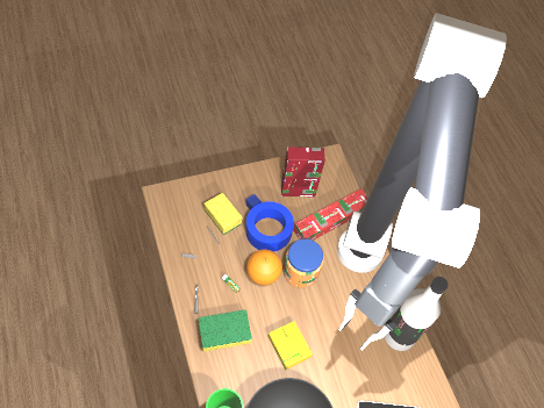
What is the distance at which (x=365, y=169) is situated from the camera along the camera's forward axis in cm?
248.7

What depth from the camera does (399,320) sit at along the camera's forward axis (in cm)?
128.1

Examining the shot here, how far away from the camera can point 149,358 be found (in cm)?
202.6

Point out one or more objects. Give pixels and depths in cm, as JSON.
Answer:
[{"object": "box", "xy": [302, 171], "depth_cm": 146.9}, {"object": "bottle", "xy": [416, 315], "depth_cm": 121.5}]

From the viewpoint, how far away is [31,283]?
6.989 feet

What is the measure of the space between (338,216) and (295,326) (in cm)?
30.2

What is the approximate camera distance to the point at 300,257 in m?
1.371

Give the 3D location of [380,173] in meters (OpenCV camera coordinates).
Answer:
(0.204, -0.057, 1.128)

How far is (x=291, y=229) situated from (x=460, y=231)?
2.331ft

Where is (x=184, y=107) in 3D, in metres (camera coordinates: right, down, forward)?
(-0.366, -0.405, 2.574)

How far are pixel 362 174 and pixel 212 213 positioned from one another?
1120 mm

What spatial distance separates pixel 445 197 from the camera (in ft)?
2.596

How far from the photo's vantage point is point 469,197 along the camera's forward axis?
245.6 cm

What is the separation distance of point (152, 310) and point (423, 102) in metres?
1.480

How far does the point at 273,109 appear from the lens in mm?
2607
